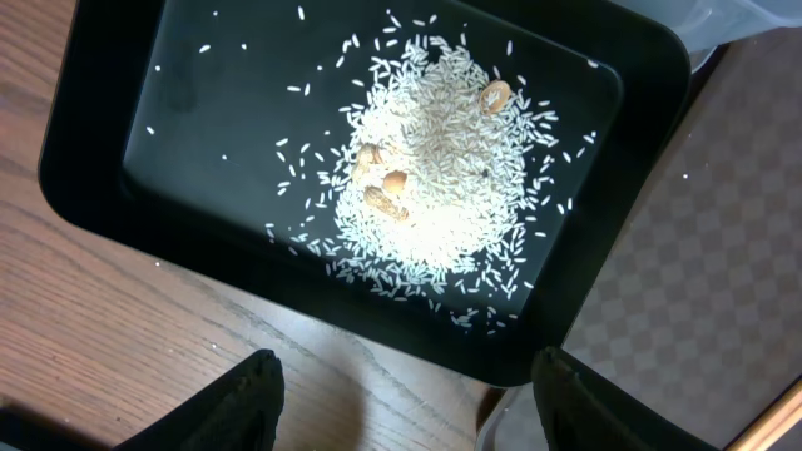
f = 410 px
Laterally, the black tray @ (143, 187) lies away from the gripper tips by 150 mm to the left.
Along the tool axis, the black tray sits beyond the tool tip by 147 mm.
